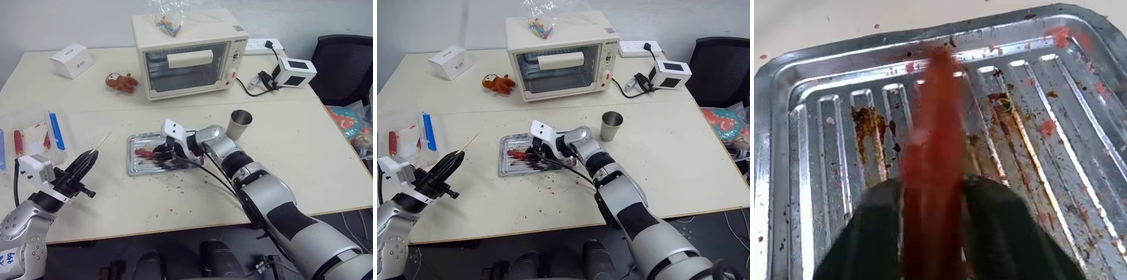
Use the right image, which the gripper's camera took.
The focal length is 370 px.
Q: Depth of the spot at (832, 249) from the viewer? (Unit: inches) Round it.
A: 3
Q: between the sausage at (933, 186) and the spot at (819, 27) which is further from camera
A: spot at (819, 27)
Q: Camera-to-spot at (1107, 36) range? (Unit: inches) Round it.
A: 6
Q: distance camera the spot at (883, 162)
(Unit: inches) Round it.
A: 5
